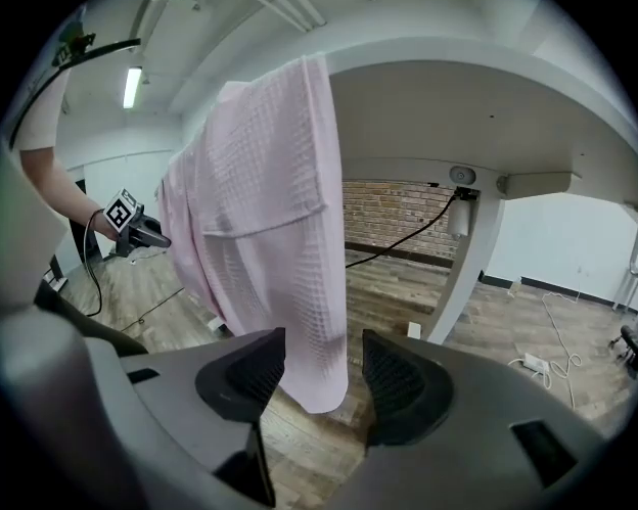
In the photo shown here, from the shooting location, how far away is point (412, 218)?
4.394 ft

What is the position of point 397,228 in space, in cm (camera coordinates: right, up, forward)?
(79.1, 27.1, 145.0)

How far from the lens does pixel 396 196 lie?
1.344m

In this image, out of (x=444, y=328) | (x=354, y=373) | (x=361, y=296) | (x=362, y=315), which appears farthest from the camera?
(x=361, y=296)

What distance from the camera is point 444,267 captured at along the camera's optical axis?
1317 mm

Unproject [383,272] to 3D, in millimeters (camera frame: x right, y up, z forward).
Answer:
(584, -156, 1319)

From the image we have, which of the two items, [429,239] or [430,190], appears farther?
[429,239]

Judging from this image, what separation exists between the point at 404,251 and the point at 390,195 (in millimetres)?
593

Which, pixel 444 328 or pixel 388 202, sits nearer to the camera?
pixel 444 328

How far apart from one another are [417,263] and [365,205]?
31.54 inches

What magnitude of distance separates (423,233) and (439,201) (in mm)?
335

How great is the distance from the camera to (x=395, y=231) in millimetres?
1471

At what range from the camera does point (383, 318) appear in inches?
34.50

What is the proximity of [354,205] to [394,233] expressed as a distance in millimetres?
507

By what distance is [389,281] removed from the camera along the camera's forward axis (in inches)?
46.93

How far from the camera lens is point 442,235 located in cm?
124.8

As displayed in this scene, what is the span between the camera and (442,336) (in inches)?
13.48

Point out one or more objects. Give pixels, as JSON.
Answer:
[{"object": "white table leg", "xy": [470, 260]}, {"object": "garment", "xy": [265, 196]}]
